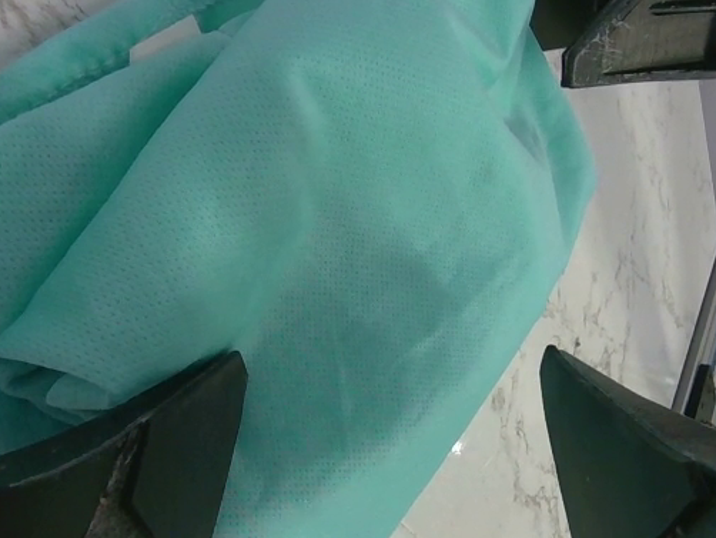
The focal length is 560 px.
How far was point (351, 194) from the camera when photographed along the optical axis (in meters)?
0.148

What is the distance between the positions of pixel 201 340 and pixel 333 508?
64mm

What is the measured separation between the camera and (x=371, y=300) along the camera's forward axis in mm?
157

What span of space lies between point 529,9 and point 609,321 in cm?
26.4

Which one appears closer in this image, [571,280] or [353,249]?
[353,249]

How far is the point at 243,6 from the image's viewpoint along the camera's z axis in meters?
0.163

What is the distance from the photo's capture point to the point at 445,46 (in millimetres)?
153

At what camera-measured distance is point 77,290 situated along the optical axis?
0.112 metres

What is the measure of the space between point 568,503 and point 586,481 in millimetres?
15

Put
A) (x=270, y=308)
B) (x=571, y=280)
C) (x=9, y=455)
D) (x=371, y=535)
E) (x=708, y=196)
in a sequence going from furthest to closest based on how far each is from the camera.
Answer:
(x=708, y=196) → (x=571, y=280) → (x=371, y=535) → (x=270, y=308) → (x=9, y=455)

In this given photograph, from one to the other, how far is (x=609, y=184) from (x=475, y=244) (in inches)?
9.86

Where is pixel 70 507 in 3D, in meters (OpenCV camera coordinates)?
(-0.037, 0.030, 0.072)

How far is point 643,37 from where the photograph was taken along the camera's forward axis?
19.4 centimetres

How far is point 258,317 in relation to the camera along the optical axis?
0.471 ft

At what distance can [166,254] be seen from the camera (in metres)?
0.116

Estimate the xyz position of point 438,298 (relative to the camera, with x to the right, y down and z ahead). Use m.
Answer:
(0.024, 0.009, 0.166)

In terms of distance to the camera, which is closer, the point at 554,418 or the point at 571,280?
the point at 554,418
